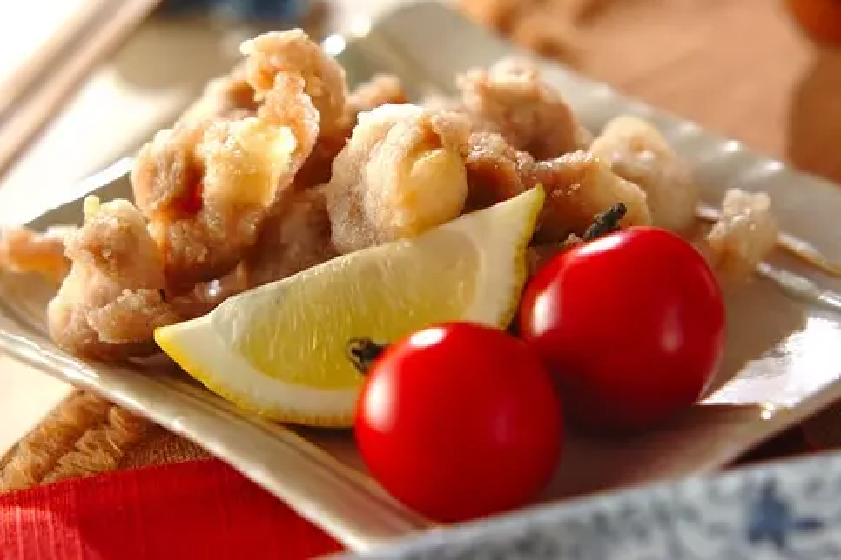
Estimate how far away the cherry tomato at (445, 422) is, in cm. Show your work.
Edges: (354, 422), (562, 422)
Real size ≈ 3.0 cm
Size in the image = 562 − 354 = 208 px
Focal length ≈ 4080 px
Distance from the camera = focal length × real size ÷ size in the image = 4080 × 3.0 ÷ 208 = 58.8 cm
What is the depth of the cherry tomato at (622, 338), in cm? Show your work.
Edges: (518, 326), (725, 326)
Real size ≈ 3.2 cm
Size in the image = 725 − 518 = 207 px
Distance from the camera = focal length × real size ÷ size in the image = 4080 × 3.2 ÷ 207 = 63.1 cm
